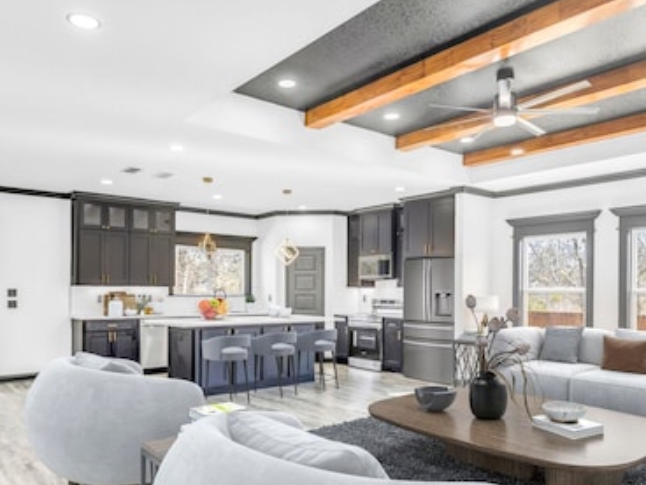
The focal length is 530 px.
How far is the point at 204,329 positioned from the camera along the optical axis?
6329 mm

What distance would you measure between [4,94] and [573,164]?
5271 mm

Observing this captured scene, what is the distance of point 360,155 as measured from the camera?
5.33 meters

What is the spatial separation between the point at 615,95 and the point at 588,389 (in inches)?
103

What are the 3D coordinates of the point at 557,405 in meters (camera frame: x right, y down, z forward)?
(1.51, 1.05, 3.42)

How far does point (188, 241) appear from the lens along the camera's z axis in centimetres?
873

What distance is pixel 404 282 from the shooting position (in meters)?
7.71

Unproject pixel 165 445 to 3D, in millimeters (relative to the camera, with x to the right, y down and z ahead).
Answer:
(-657, 849, 2158)

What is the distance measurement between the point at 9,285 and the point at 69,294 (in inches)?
30.0

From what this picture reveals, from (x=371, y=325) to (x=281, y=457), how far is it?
6.93 metres

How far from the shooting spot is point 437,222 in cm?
729

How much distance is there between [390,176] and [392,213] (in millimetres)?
2269

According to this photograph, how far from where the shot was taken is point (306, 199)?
799 cm

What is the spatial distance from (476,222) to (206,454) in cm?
634

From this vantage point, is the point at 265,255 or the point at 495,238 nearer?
the point at 495,238

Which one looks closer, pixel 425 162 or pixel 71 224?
pixel 425 162

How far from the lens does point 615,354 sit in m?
5.30

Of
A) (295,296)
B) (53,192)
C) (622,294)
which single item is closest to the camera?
(622,294)

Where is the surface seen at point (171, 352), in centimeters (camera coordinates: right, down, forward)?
(-187, 136, 641)

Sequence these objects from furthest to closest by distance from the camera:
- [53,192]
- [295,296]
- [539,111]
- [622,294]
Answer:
1. [295,296]
2. [53,192]
3. [622,294]
4. [539,111]

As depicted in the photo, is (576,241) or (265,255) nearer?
(576,241)

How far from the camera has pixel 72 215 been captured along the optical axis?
7.34m

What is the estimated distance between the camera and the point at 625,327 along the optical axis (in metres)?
6.00
